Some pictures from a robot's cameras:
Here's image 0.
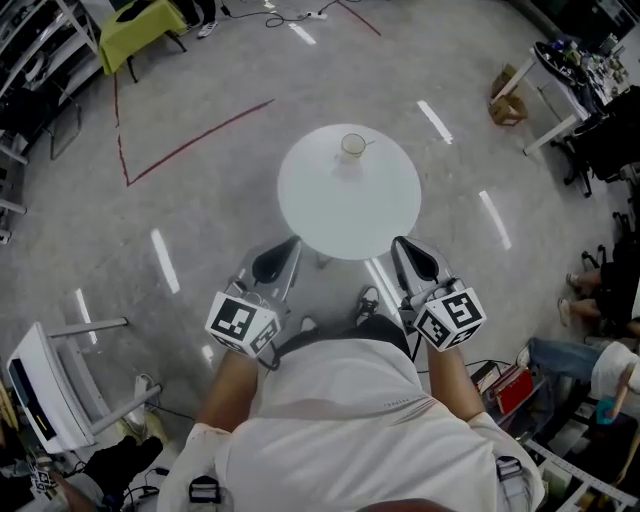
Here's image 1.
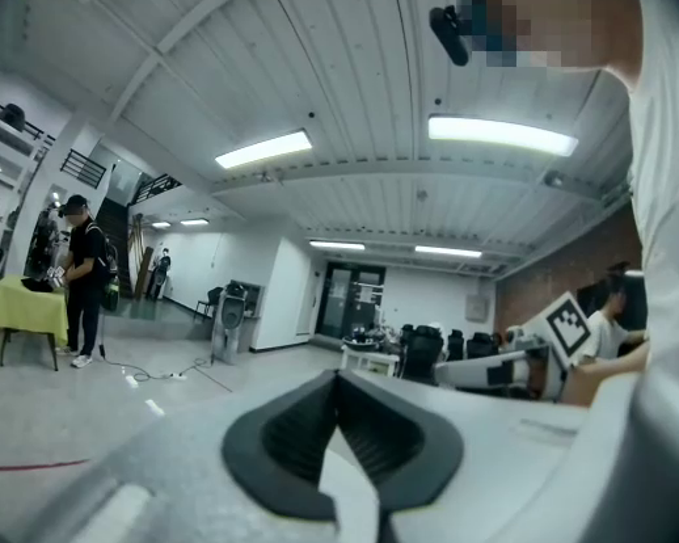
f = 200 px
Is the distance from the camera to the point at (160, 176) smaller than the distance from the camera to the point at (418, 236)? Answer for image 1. No
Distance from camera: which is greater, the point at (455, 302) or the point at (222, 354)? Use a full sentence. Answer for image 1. Measured from the camera, the farther of the point at (455, 302) and the point at (222, 354) is the point at (455, 302).
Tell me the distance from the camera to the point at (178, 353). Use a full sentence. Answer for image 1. Looking through the camera, the point at (178, 353) is about 2.22 m away.
